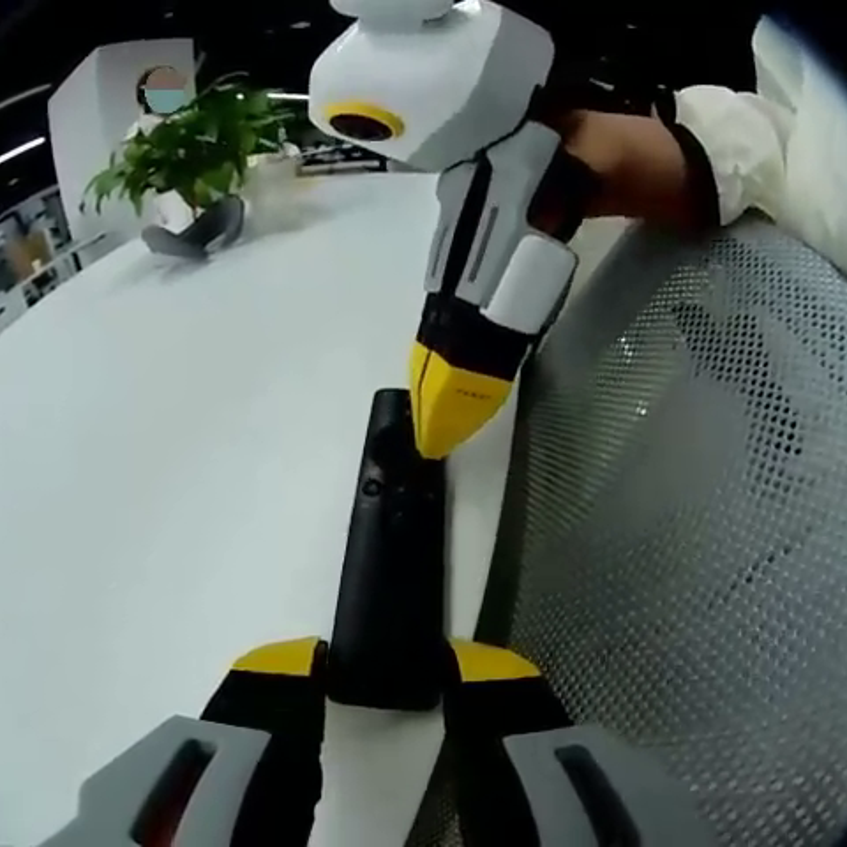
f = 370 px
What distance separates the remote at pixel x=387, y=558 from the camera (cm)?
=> ~13.6 cm
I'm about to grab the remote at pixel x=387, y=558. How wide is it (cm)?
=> ~3.9 cm
